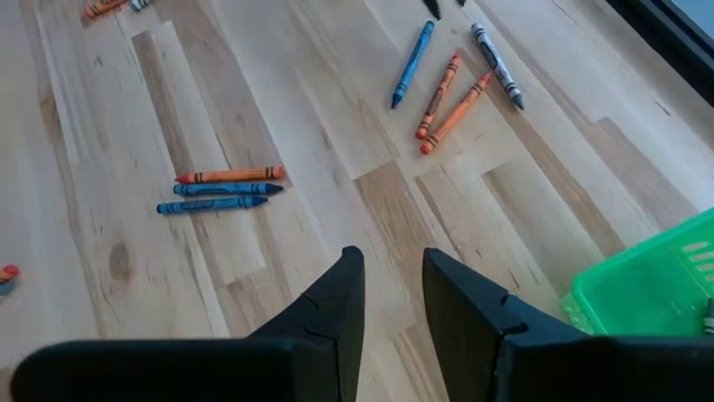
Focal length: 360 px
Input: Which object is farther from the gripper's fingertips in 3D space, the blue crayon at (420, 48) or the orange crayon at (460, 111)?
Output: the blue crayon
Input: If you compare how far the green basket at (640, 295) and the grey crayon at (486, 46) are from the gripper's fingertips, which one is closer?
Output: the green basket
